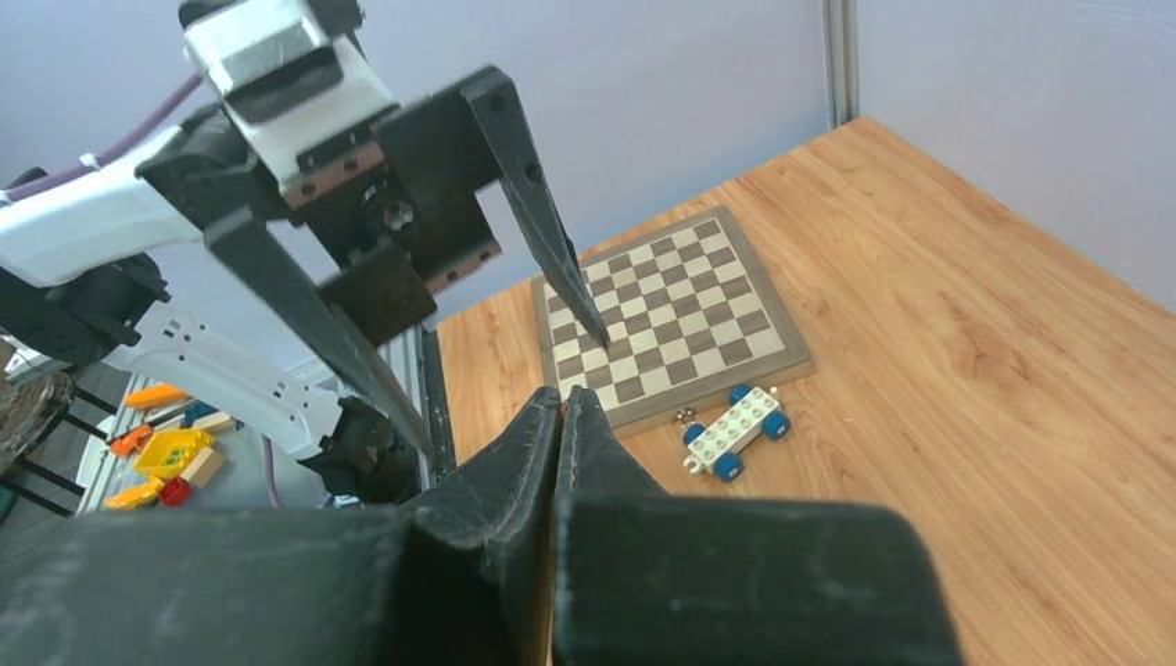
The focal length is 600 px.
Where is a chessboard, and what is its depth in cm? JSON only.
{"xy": [667, 312], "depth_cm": 71.7}
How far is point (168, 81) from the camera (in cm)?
63.0
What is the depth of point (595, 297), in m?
0.778
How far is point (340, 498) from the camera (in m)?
0.675
